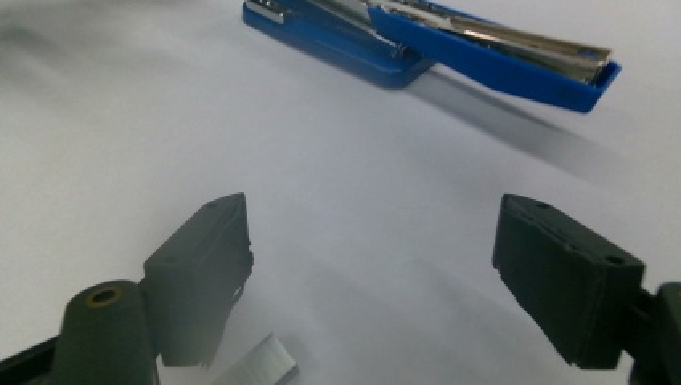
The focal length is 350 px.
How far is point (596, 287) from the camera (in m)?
0.062
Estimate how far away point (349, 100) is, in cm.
18.5
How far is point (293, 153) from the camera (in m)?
0.163
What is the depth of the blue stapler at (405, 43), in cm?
19.3
